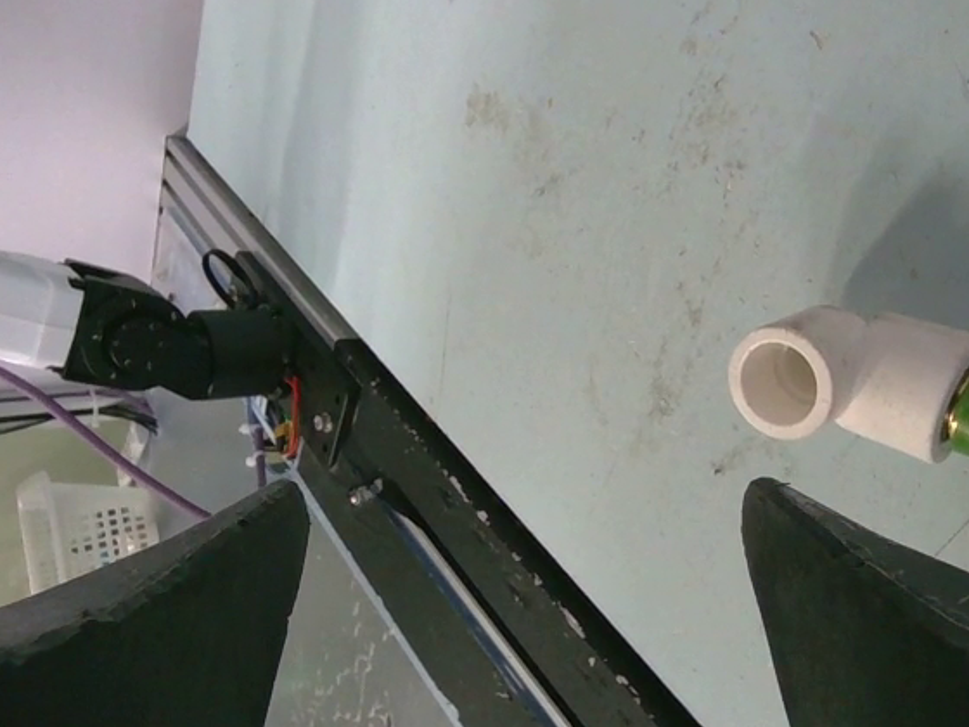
Input: If this photo were cropped to just its right half, would most of the white fitting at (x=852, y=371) survive the crop?
A. no
B. yes
Output: B
Input: In a 1x2 grid whose cells are indexed by decreasing x, which cell contains the white fitting, column 0 or column 1?
A. column 0
B. column 1
Output: A
